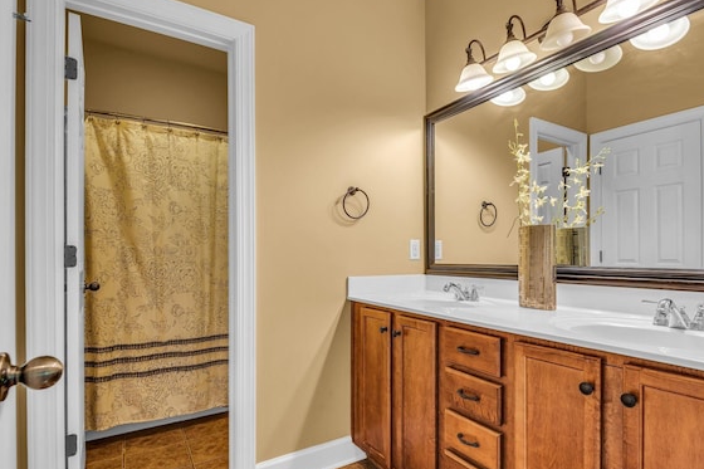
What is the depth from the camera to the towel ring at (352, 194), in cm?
213.5
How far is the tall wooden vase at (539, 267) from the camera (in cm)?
164.4
